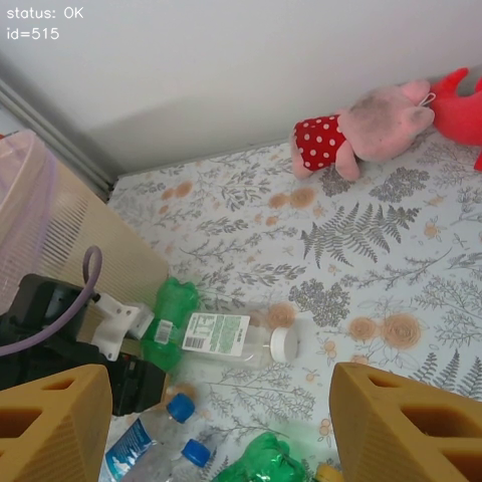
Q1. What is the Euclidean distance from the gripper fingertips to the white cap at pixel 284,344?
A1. 0.377 metres

